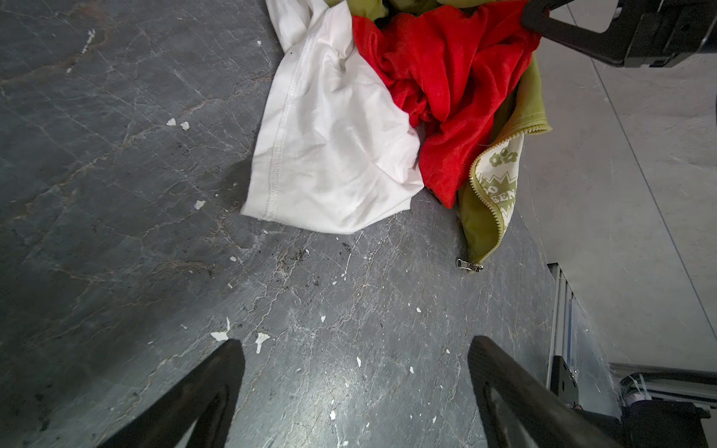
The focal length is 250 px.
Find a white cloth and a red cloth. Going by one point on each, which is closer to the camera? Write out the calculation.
White cloth: at (334, 164), depth ~ 21.4 cm
Red cloth: at (449, 59), depth ~ 23.9 cm
Comparison: 21.4 < 23.9
Closer: white cloth
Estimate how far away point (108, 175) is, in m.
0.136
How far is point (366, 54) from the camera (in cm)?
23.7
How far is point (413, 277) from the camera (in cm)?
26.3
